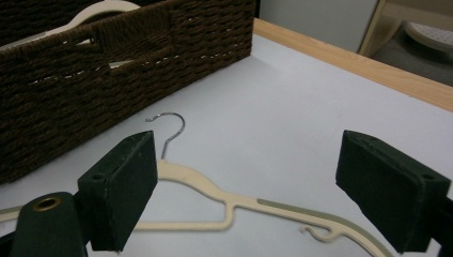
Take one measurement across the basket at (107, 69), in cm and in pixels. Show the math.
Actual size: about 11.5 cm
Opposite edges: (90, 23), (137, 111)
Size in pixels = sqrt((137 - 90)^2 + (111 - 23)^2) = 100 px
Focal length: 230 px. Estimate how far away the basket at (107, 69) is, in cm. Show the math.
Distance from the camera = focal length * actual size / size in pixels = 230 * 11.5 / 100 = 26.4 cm
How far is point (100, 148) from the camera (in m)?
0.275
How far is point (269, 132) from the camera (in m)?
0.278
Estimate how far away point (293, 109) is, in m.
0.301
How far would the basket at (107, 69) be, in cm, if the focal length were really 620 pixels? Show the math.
Distance from the camera = focal length * actual size / size in pixels = 620 * 11.5 / 100 = 71.3 cm
